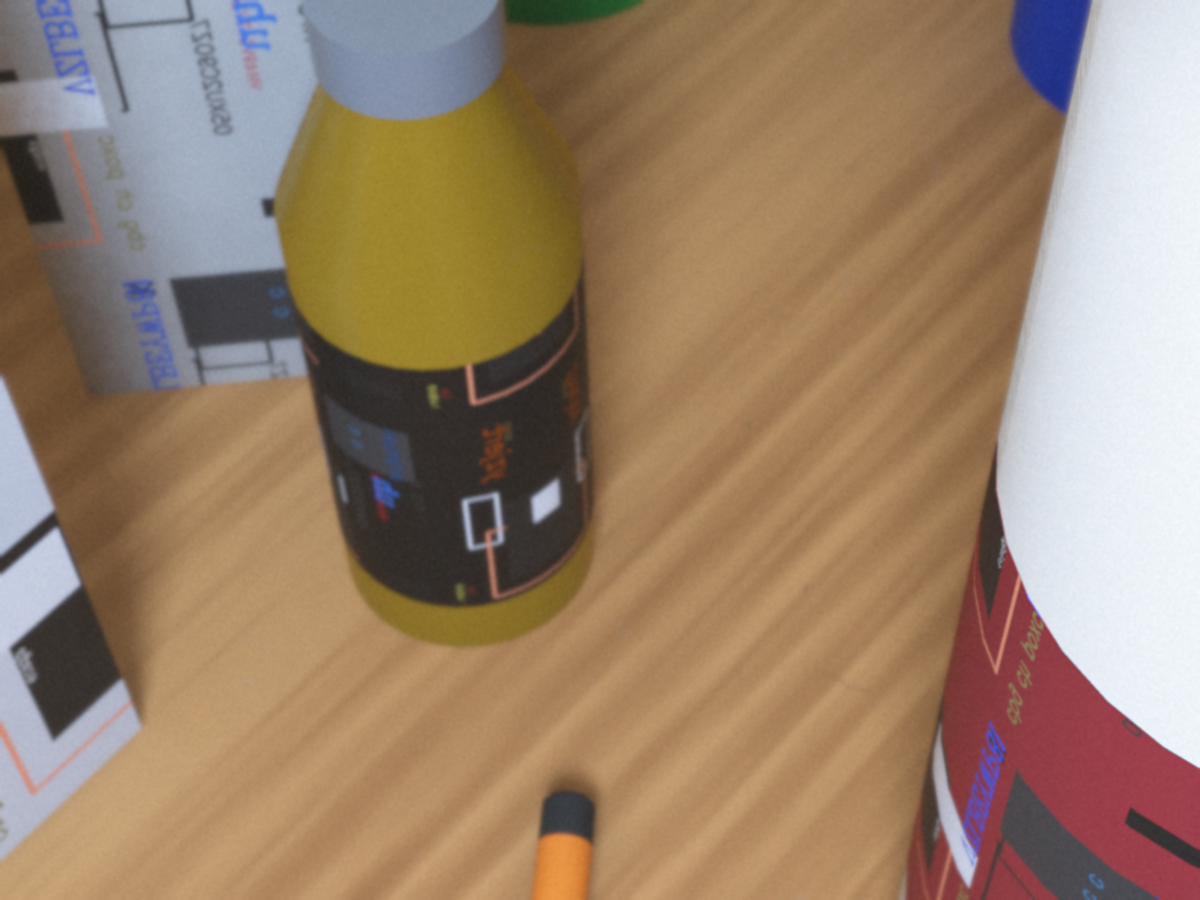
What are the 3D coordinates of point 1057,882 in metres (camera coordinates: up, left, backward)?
(-0.055, -0.058, -0.271)

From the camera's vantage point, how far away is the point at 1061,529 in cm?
22.9

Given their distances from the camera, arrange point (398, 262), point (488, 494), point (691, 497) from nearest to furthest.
point (398, 262)
point (488, 494)
point (691, 497)

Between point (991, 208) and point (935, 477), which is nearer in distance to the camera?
point (935, 477)

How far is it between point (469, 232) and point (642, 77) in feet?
0.63

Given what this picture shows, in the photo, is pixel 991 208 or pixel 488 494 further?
pixel 991 208

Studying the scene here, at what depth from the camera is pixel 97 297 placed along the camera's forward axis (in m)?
0.43

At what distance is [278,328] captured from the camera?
0.45 metres

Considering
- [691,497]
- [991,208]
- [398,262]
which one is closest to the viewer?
[398,262]

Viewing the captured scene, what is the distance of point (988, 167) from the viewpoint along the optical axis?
1.624 ft

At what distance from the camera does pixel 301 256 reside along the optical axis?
34.3cm

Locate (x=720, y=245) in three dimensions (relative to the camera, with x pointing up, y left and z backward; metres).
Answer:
(0.046, -0.027, -0.483)

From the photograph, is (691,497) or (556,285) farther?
(691,497)

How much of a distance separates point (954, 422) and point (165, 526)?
0.544 ft

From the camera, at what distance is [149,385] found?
1.507ft

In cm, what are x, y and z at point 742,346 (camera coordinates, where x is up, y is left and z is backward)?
(2.2, -3.1, -46.5)

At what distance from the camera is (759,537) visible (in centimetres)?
43.6

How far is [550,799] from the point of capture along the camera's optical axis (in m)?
0.39

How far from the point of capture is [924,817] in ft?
1.05

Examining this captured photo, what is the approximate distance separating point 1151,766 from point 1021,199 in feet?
0.89

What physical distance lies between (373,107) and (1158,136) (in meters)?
0.16

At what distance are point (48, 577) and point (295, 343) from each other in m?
0.11

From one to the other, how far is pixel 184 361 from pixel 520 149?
14.4 cm
